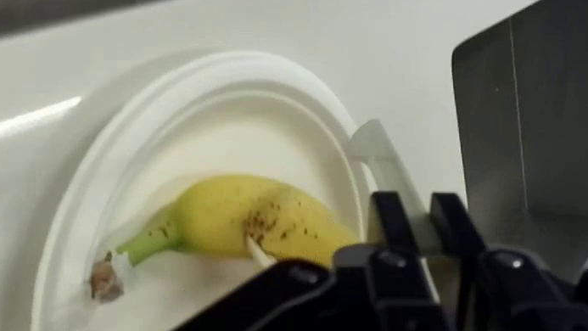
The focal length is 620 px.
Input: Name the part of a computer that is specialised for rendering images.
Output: The graphics processing unit (GPU)
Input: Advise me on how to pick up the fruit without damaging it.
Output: Grip the banana gently around its middle, using light pressure so the soft flesh doesn't bruise.
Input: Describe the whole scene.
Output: A yellow banana with brown specks and a greenish stem end rests on a round white plate. The plate sits on a pale, shiny surface, with black gripper parts in the foreground. A dark grey object with flat sides stands at the right.
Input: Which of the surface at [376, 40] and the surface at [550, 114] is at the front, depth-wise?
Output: Depth-wise, of the surface at [376, 40] and the surface at [550, 114], the nearer is the surface at [376, 40].
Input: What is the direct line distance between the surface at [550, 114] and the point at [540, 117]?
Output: A straight line from the surface at [550, 114] to the point at [540, 117] would be 1.8 centimetres long.
